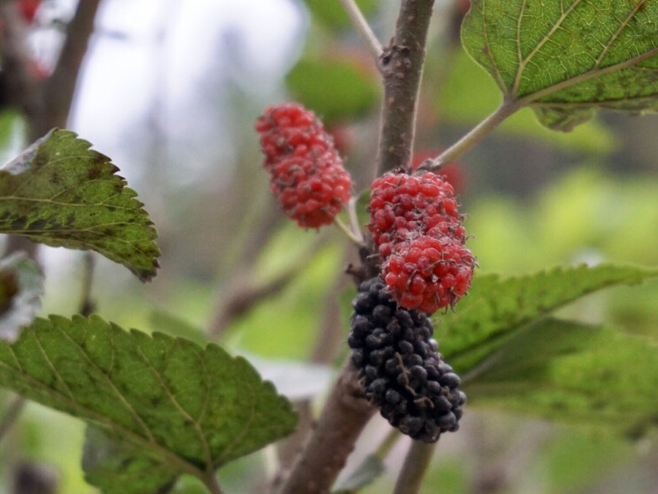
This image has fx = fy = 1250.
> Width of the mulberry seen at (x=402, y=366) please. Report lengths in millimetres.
12mm or so.
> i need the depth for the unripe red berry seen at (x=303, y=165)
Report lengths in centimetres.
I'd say 20.0cm.
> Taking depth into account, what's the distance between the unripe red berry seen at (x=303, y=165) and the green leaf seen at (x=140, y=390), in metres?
It comes to 0.045m.
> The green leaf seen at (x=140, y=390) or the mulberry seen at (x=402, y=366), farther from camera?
The green leaf is more distant.
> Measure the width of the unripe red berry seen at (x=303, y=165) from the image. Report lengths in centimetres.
I'd put it at 1.1cm.
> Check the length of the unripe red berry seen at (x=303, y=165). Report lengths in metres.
around 0.021m
